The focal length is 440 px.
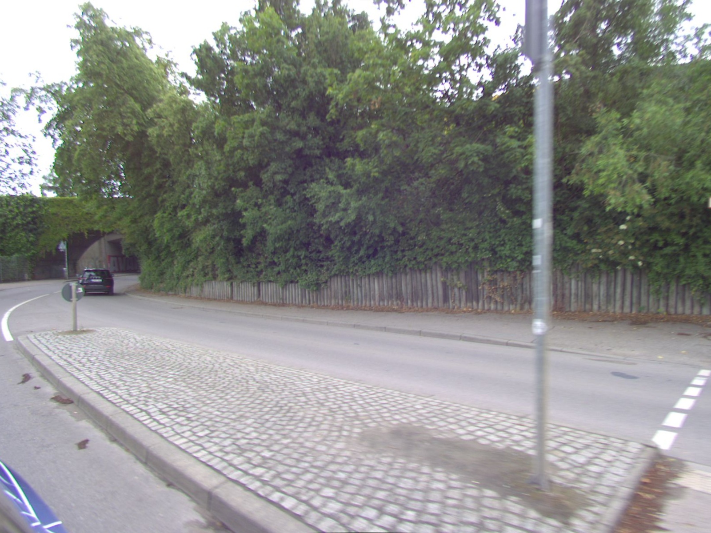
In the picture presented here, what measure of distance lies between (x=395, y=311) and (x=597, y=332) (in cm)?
550

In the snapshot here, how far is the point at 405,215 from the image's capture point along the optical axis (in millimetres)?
12692

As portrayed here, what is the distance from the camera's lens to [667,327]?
8786 millimetres

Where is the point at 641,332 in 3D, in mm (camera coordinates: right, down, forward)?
(5549, 1249, 8436)

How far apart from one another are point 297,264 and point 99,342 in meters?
8.28

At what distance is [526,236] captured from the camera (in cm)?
1085

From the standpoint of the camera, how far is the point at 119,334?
8997mm

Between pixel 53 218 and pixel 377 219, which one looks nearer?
pixel 377 219

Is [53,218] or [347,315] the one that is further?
[53,218]

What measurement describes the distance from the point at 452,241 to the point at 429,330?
130 inches

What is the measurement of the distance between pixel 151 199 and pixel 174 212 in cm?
207

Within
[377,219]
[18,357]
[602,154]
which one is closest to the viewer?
[18,357]

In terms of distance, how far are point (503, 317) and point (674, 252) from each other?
4043mm

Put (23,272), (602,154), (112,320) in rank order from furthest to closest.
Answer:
1. (23,272)
2. (112,320)
3. (602,154)

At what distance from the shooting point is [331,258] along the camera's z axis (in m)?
14.9

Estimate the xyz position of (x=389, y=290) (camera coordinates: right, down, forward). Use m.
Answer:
(1.06, 0.71, 13.50)

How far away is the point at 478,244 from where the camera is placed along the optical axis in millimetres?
11629

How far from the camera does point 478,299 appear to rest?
12039 millimetres

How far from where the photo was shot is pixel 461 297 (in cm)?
1227

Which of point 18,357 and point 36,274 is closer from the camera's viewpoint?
point 18,357

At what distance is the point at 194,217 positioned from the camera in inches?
749

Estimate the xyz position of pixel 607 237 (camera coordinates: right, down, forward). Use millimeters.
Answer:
(5741, -648, 9933)

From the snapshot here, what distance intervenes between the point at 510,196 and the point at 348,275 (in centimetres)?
575
